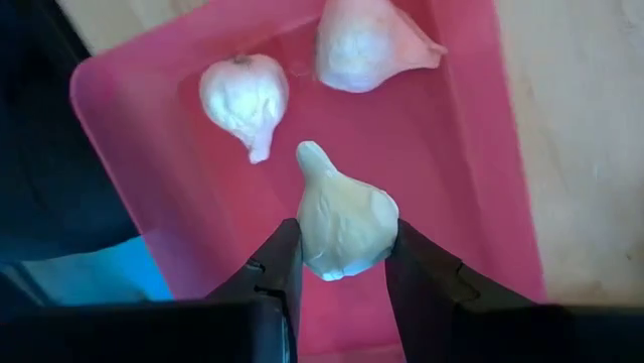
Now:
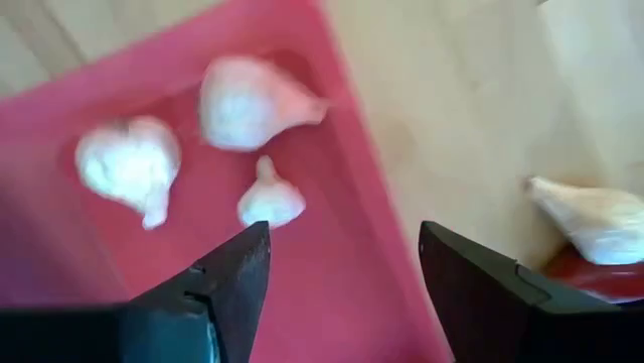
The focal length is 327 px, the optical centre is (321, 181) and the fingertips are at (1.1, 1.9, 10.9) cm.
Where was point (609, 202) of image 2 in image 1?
out of view
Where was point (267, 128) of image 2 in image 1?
[383, 69]
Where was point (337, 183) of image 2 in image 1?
[442, 134]
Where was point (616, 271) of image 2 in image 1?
out of view
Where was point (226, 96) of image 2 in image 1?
[347, 32]
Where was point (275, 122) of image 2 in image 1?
[392, 63]
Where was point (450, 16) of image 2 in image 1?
out of view
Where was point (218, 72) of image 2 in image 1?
[341, 6]
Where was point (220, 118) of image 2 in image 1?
[338, 56]
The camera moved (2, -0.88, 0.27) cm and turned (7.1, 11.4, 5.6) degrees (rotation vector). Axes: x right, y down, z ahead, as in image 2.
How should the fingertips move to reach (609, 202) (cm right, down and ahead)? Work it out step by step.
In image 1: out of view, so can't triangulate
Estimated depth ≈ 19.1 cm
Right of the camera ≈ 17.1 cm
Down from the camera ≈ 1.3 cm
Offset = (right, down, depth) − fingertips = (17.1, 1.3, 19.1) − (1.1, 1.9, 10.9) = (16.0, -0.6, 8.2) cm
If I closed now, would that point be between the fingertips? no
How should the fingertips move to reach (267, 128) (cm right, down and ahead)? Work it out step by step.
In image 1: (383, 69)
Lens distortion: small
Corrected for the turn = (383, 69) rotated by (-7.1, -11.4, -5.6) degrees = (308, 112)
Disparity in x = 308 − 267 = 41 px
Pixels from centre = 308 − 321 = -13 px
Depth = (focal length × move right − pixels from centre × move ahead) ÷ disparity = (327 × 2 − (-13) × 0.27) ÷ 41 = (654 − (-3.51)) ÷ 41 = 657.51 ÷ 41 = 16.0 cm
Right of the camera = (x − centre x) × depth ÷ focal length = (267 − 321) × 16.0 ÷ 327 = -2.6 cm
Down from the camera = (y − centre y) × depth ÷ focal length = (128 − 181) × 16.0 ÷ 327 = -2.6 cm
Offset = (right, down, depth) − fingertips = (-2.6, -2.6, 16.0) − (1.1, 1.9, 10.9) = (-3.7, -4.5, 5.1) cm
If I closed now, would that point be between the fingertips? no
